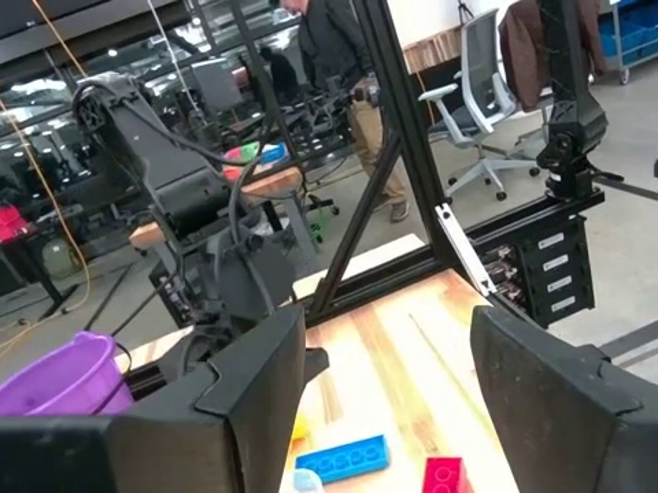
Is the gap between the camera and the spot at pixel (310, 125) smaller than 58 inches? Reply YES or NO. NO.
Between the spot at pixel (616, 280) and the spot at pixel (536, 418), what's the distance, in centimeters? About 223.7 centimeters.
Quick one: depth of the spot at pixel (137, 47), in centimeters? About 429.2 centimeters.
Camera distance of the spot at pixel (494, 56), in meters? About 2.973 meters.
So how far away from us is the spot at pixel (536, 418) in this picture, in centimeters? About 7.4 centimeters.
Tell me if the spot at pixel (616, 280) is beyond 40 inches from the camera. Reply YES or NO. YES.
